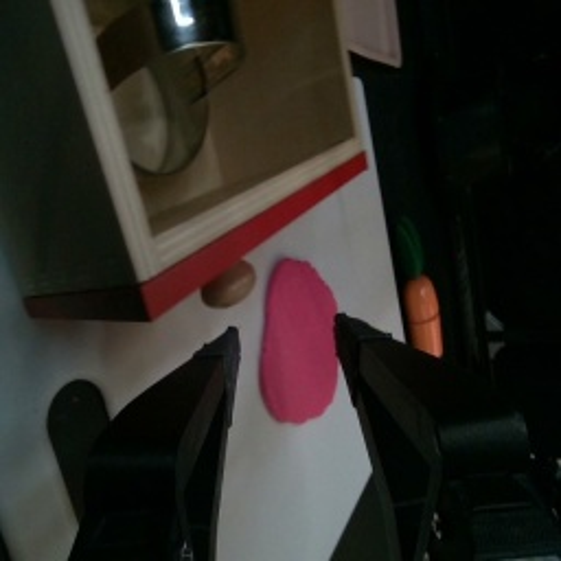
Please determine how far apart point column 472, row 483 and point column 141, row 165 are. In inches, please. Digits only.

6

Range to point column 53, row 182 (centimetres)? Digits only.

8

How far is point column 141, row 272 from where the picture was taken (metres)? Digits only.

0.06

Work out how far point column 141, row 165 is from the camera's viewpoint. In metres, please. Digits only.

0.15

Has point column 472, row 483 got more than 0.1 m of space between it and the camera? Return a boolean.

false

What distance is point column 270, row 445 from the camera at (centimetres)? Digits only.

21

